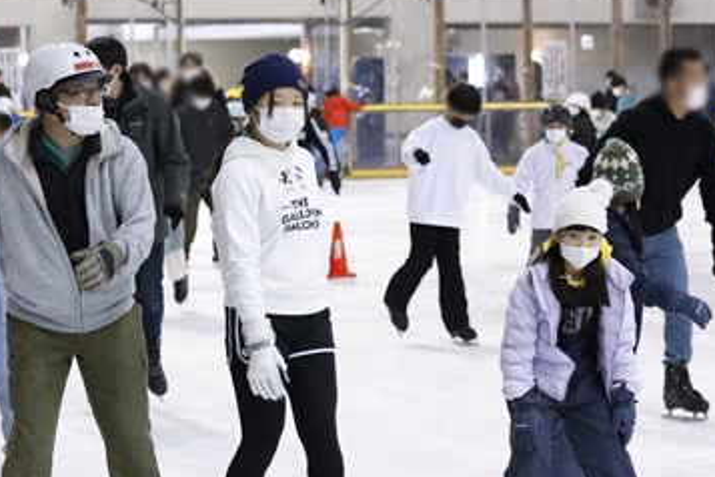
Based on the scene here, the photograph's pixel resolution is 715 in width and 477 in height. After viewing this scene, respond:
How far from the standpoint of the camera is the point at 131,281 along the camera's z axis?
5.70 meters

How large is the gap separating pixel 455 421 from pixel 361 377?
152cm

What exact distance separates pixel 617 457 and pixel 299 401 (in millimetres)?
1043

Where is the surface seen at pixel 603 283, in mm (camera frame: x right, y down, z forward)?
(709, 130, 5849)

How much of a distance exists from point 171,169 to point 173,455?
4.32ft

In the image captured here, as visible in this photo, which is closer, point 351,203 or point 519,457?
point 519,457

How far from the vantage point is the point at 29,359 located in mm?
5589

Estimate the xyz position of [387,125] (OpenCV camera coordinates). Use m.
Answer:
(0.49, -1.85, 33.29)

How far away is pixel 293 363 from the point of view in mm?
5615

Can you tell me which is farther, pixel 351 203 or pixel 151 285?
pixel 351 203

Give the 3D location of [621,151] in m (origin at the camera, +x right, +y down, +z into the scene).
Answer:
(0.83, -0.27, 6.38)

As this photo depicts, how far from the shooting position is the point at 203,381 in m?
10.3

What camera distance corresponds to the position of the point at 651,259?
27.0 feet

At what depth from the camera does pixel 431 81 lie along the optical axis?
33620mm

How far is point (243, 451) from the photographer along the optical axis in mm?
5758

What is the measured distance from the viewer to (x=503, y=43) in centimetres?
3429

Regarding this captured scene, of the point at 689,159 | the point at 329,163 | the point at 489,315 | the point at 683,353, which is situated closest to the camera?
the point at 689,159

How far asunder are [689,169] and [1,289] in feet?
8.95

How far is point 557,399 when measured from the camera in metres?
5.94

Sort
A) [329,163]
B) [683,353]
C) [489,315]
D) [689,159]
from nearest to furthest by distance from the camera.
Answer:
[689,159] → [683,353] → [489,315] → [329,163]

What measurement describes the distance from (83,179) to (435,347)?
642 centimetres

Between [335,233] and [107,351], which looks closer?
[107,351]

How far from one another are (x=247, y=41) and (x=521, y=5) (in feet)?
15.1
